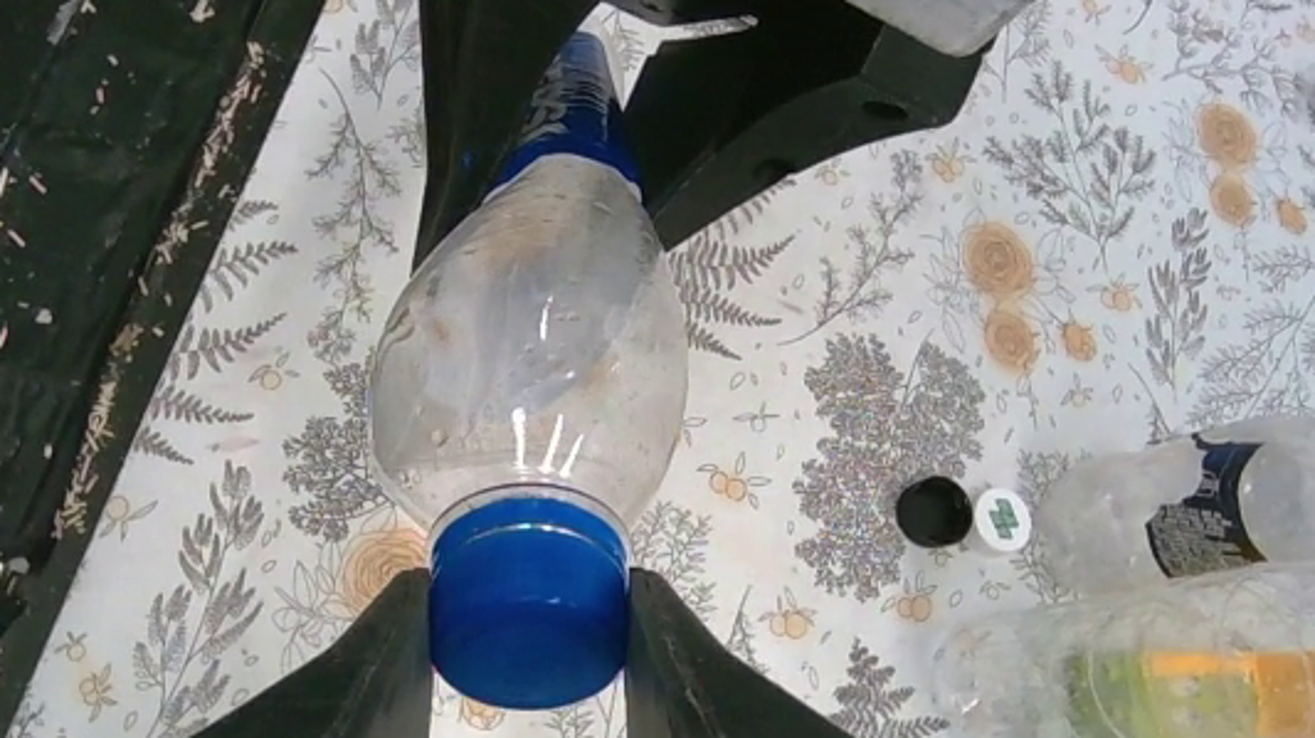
Was the camera aimed too far right to have the white cap located at (1002, 522) centred? No.
If the image were displayed upside down on a monitor, which of the blue Pepsi label located at (576, 112) or the dark blue label located at (1195, 534) would a viewer see further down the screen? The blue Pepsi label.
If the camera's view of one object were obstructed by the other after lining them up, which would be getting obstructed, the blue cap located at (526, 568) or the black cap located at (931, 507)? The black cap.
To push the black cap located at (931, 507) toward the blue Pepsi label located at (576, 112), should I put my hand on the right or left side of the black cap located at (931, 507), as seen from the camera? Right.
Which vertical line of a 3x3 composition grid lies closer to the white cap located at (1002, 522): right or left? Right.
If a pan meant to centre the black cap located at (931, 507) went the wrong way, which edge of the view would the black cap located at (931, 507) drift toward, left or right? Right.
